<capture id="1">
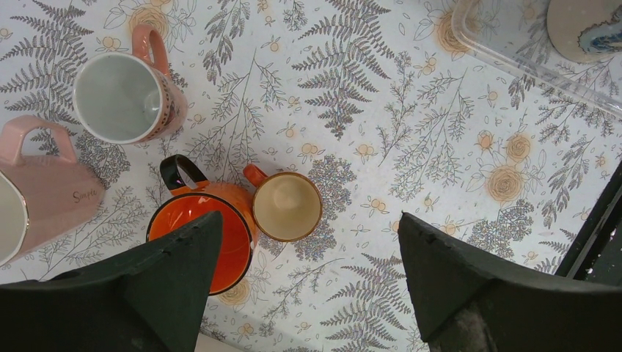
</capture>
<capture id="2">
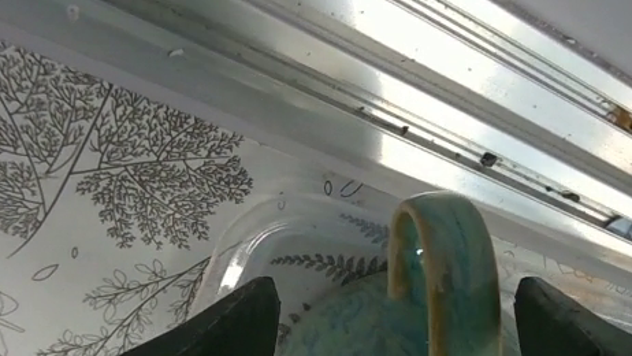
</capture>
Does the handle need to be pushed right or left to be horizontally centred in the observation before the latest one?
Right.
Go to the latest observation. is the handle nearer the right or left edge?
Right.
